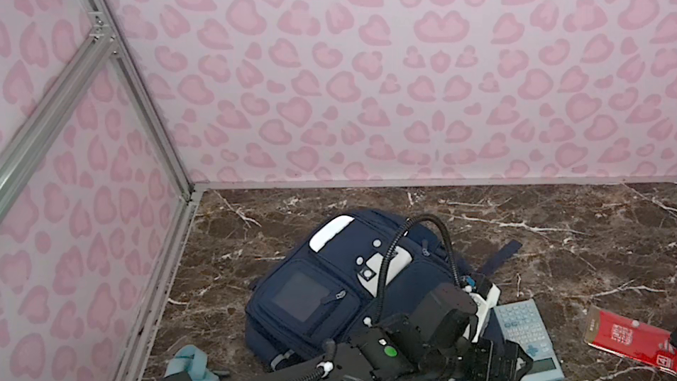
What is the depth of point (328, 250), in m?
1.017
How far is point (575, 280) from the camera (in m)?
1.058
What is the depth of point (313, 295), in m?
0.974
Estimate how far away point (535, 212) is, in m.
1.180
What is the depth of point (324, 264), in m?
0.999
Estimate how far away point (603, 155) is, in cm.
121.9
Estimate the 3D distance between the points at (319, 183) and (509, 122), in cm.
46.2
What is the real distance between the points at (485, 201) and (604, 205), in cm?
26.6
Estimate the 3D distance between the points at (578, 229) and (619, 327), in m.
0.243
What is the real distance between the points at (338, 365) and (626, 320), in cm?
65.7
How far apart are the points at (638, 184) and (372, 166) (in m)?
0.623
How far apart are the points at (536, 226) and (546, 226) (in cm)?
2.3
